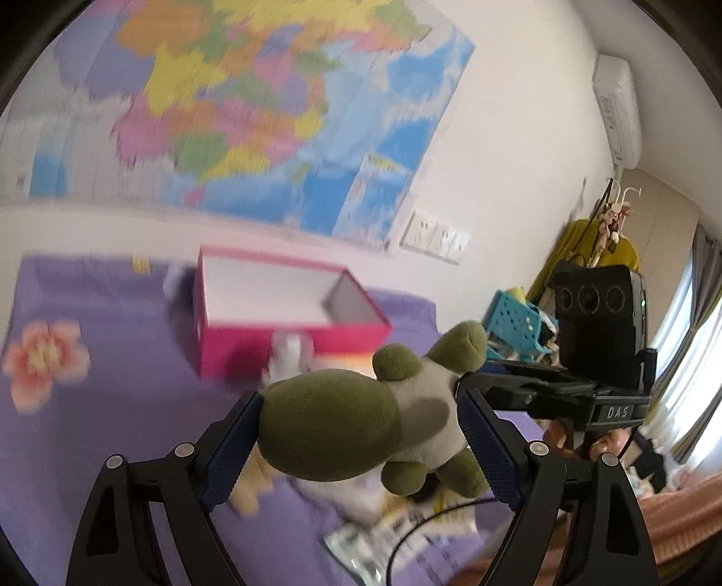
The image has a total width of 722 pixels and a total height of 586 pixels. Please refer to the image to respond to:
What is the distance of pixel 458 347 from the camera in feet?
0.438

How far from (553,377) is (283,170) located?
1.535 feet

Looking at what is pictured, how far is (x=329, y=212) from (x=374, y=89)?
0.261 metres

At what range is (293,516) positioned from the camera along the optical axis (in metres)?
0.211

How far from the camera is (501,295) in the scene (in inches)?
38.89

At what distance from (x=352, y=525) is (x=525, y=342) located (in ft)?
3.070

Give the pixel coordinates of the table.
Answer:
(90, 428)

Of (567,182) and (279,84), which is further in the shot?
(567,182)

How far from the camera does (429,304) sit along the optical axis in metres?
0.781

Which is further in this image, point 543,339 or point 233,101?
point 543,339

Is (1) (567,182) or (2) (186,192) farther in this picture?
(1) (567,182)

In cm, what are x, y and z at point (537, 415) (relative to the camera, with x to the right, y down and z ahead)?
(9.0, 5.1, 11.6)

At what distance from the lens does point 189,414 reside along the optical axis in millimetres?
254

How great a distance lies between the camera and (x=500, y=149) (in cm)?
60.4

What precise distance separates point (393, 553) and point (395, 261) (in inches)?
23.14

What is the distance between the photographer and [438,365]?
0.134 metres

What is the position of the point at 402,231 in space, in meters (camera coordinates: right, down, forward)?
(0.092, -0.195, 0.615)

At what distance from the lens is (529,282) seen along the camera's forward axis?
113.4 centimetres
